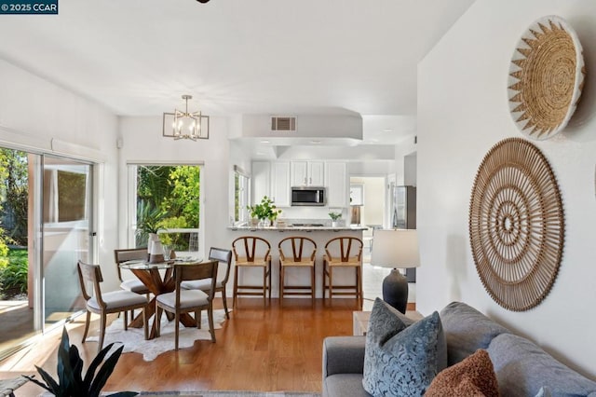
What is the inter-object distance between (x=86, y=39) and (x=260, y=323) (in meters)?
3.20

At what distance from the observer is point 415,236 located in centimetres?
267

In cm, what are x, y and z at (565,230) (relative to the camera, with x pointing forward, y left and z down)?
(150, -106, 13)

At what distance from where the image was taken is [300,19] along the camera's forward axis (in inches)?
101

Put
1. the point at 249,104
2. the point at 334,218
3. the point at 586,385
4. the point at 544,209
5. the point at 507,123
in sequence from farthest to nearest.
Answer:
the point at 334,218 > the point at 249,104 > the point at 507,123 > the point at 544,209 > the point at 586,385

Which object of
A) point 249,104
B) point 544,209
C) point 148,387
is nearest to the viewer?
point 544,209

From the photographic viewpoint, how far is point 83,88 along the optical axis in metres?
4.21

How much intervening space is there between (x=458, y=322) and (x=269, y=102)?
3.53 metres

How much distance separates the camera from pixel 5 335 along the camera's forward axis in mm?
3510

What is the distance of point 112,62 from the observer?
3.38m

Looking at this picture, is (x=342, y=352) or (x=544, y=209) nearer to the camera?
(x=544, y=209)

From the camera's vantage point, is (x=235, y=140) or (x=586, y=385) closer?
(x=586, y=385)

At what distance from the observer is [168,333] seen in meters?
3.94

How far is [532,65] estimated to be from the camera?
5.51 ft

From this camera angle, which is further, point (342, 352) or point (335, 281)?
point (335, 281)

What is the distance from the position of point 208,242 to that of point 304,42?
3489 millimetres

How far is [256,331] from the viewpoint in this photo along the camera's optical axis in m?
4.05

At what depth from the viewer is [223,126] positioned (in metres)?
5.58

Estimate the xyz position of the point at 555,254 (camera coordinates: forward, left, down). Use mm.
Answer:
(1544, -1045, 229)

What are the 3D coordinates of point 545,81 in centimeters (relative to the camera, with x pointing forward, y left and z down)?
(159, -103, -49)

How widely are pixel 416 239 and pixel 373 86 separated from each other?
2.00m

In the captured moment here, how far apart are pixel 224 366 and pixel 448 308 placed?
6.34 feet

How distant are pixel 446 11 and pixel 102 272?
5020 mm
